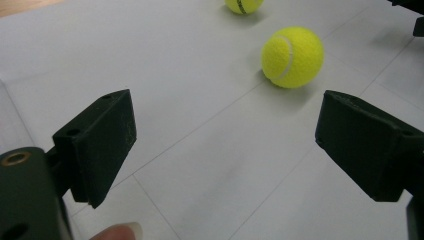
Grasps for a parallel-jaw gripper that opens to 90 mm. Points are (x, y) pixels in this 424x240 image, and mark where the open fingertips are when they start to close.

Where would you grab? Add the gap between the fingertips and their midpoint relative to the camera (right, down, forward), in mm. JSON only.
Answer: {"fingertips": [[253, 46], [328, 77]], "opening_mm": 88, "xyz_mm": [86, -65, 239]}

